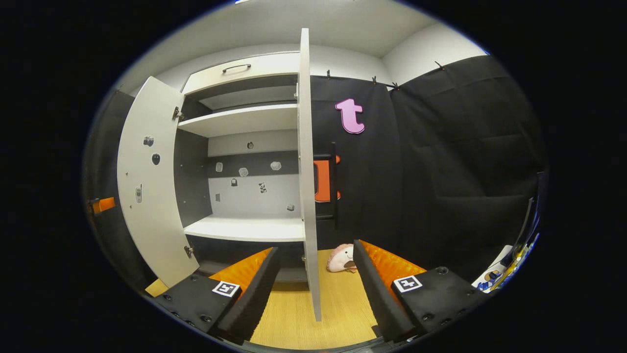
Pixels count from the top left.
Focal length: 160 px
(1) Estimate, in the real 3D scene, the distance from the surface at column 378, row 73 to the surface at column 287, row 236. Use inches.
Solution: 37.2 in
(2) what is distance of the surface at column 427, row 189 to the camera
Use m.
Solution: 0.375 m
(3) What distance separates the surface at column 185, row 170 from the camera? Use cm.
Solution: 25.1 cm
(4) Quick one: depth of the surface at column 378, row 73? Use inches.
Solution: 24.2 in
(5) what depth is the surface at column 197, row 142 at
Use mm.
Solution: 288 mm
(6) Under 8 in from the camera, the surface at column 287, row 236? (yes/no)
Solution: no
